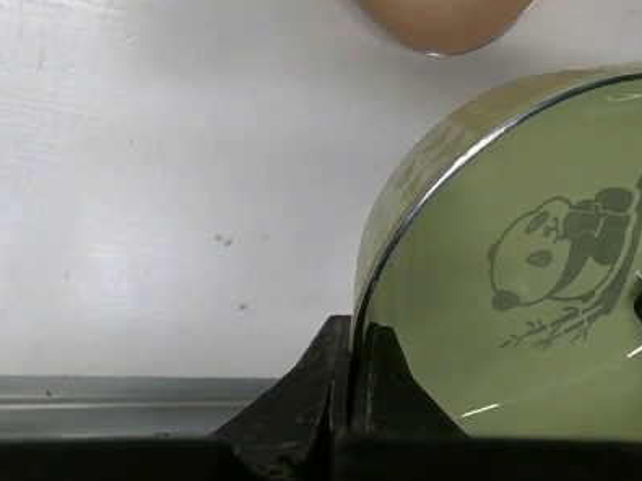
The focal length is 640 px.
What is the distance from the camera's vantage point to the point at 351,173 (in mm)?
342

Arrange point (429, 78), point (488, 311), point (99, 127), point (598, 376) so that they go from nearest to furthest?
1. point (488, 311)
2. point (598, 376)
3. point (99, 127)
4. point (429, 78)

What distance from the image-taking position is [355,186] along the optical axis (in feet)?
1.133

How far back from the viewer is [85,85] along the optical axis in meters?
0.302

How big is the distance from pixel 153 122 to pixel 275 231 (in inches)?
3.20

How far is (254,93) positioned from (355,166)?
0.064 m

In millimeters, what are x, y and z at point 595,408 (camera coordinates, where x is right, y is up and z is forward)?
(89, -54, 196)

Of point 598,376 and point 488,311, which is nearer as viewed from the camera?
point 488,311

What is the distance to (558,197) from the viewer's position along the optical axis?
158 mm

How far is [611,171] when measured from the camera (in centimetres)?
15.9

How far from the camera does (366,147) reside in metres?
0.339

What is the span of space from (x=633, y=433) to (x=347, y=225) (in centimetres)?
19.3

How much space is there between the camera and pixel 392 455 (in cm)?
3.3

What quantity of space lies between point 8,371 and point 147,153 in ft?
0.445

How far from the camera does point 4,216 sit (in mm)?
315

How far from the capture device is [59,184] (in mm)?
315

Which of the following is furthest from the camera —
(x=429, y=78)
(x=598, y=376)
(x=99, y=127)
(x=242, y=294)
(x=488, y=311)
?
(x=242, y=294)

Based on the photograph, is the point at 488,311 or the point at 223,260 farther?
the point at 223,260

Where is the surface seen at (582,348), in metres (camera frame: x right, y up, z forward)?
(0.082, -0.034, 0.193)

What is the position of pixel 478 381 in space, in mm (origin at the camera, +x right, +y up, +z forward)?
(47, -42, 185)

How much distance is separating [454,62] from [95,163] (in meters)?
0.186

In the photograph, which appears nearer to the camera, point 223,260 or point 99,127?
point 99,127

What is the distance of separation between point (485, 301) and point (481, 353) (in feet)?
0.063
